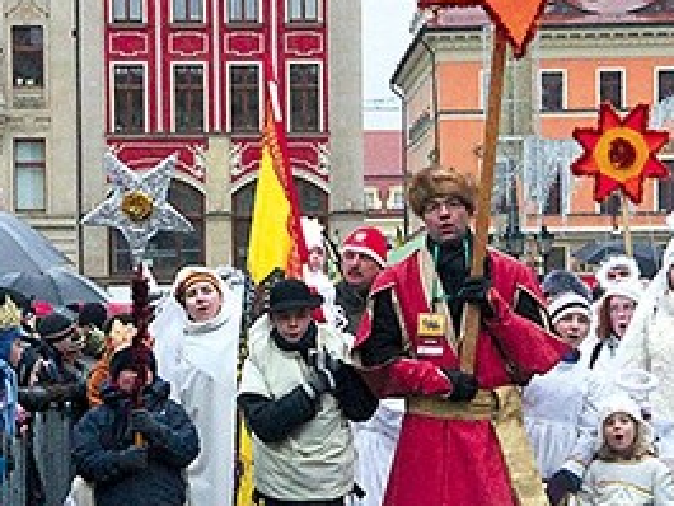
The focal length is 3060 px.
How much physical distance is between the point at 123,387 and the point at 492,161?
6.28 ft

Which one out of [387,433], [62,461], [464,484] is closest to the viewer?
[464,484]

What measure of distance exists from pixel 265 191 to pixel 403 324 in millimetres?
2431

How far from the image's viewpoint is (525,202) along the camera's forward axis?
254 ft

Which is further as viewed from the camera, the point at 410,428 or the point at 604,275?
the point at 604,275

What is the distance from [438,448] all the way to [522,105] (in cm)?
6751

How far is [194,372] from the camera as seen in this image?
1410cm

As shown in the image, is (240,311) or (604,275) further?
(604,275)

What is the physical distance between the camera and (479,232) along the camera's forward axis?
12.3 metres

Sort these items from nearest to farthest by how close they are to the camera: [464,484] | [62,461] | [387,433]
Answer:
1. [464,484]
2. [387,433]
3. [62,461]

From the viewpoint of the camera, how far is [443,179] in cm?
1257

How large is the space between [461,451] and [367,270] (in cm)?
313

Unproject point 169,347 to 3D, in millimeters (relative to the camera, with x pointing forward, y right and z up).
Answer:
(14206, -778, -436)

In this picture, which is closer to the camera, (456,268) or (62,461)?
(456,268)

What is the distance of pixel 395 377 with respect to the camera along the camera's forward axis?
40.9ft

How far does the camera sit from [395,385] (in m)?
12.5

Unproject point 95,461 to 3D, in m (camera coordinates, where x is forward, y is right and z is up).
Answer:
(12.68, -1.00, -0.86)

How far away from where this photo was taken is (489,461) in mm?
12590

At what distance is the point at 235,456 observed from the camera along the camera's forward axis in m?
14.4

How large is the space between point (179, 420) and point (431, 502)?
1145 mm

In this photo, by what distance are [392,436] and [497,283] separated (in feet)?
9.57

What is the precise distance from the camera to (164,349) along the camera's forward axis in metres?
14.2

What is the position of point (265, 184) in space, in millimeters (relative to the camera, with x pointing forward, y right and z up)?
(14959, -347, 335)
